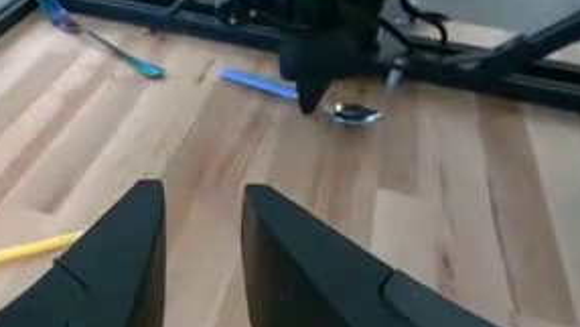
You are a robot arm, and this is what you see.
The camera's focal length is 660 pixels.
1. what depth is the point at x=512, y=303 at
Approx. 54.3 cm
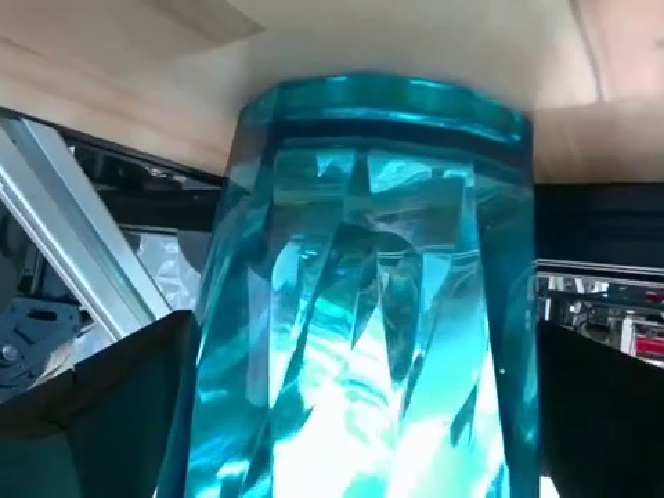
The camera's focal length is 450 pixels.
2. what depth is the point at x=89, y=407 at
Approx. 6.1 cm
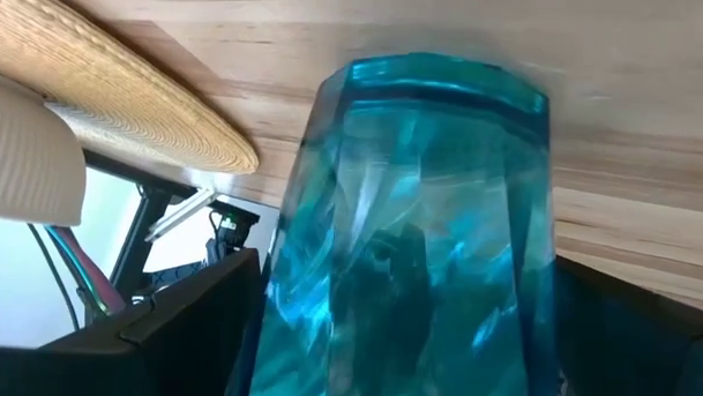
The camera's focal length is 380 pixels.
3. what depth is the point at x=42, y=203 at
Approx. 19.2 cm
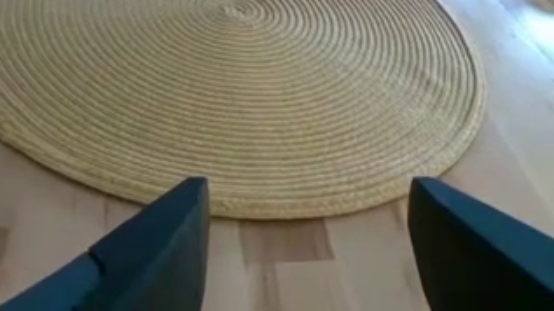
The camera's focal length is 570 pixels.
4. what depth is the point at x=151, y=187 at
Approx. 26.1 cm
